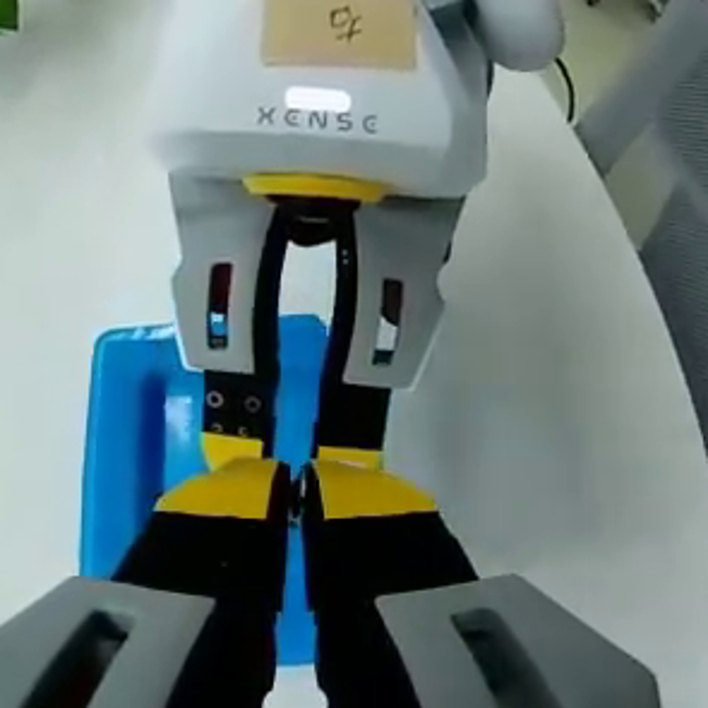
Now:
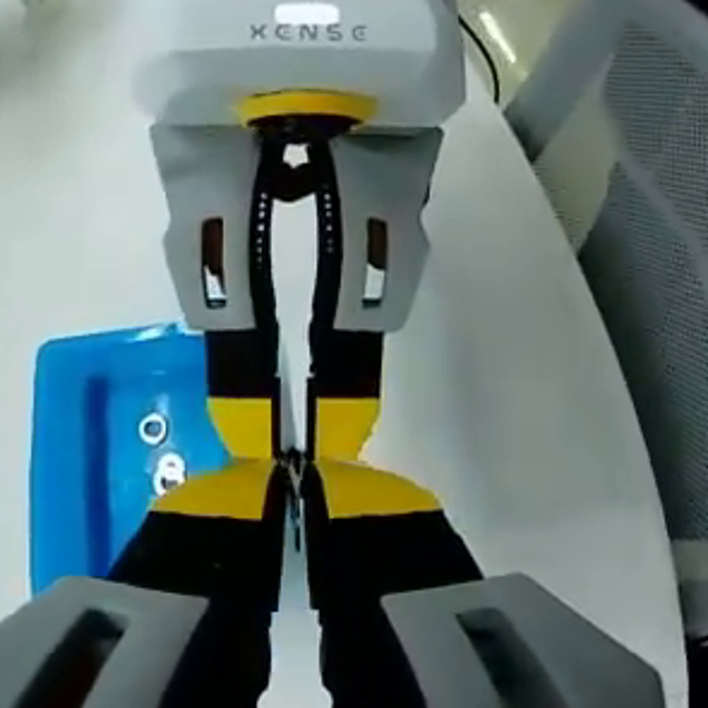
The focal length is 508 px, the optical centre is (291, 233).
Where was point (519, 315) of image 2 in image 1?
[596, 328]
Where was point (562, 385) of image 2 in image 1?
[636, 398]
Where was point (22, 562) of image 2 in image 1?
[51, 574]
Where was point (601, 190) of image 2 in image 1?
[665, 213]
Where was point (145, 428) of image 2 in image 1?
hidden
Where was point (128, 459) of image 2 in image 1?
[186, 464]
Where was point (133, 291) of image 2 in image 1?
hidden
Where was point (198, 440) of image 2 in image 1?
hidden
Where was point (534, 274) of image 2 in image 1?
[608, 288]
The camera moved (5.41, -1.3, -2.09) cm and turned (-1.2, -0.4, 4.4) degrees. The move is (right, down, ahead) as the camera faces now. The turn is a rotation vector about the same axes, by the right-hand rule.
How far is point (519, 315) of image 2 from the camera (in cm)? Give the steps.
In image 1: (596, 328)
Lens distortion: too large to triangulate
Depth ≈ 29.6 cm
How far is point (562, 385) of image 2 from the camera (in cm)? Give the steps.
In image 1: (636, 398)
Lens distortion: too large to triangulate
Depth ≈ 26.6 cm
